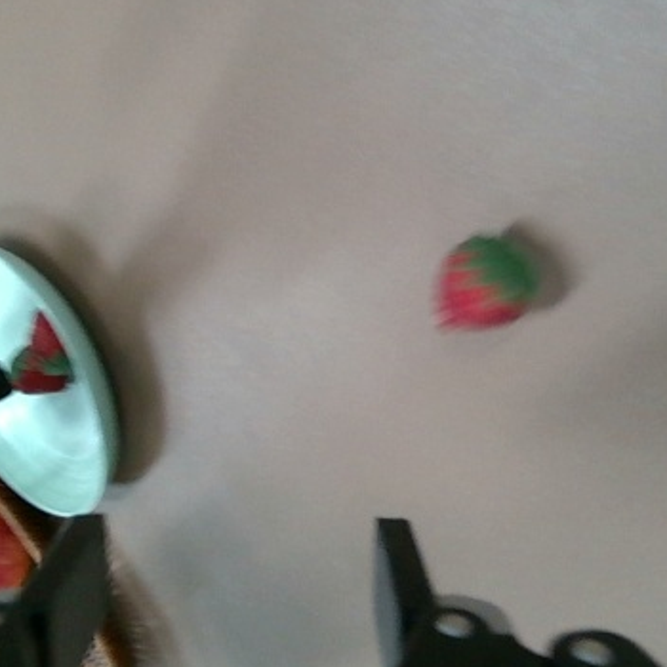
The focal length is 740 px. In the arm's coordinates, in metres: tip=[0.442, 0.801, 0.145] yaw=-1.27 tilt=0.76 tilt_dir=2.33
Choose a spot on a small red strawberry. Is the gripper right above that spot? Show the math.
Small red strawberry: pixel (488, 281)
Spot straight below the gripper: (530, 314)
Offset right in the image: about -0.012 m
Offset up in the image: about 0.015 m
Image right, in the arm's axes = (cos(yaw), sin(yaw)) = (cos(-1.27), sin(-1.27)) = (0.296, -0.955)
Image up, in the arm's axes = (-sin(yaw), cos(yaw)) = (0.955, 0.296)
Move = offset right * image right + offset up * image up = -0.012 * (0.296, -0.955) + 0.015 * (0.955, 0.296) = (0.011, 0.016) m
Target = tip + move = (0.442, 0.801) + (0.011, 0.016) = (0.453, 0.817) m
Length of the move = sqrt(0.011^2 + 0.016^2) = 0.019 m
Lined up (within 0.02 m)? 0.019 < 0.02, so yes
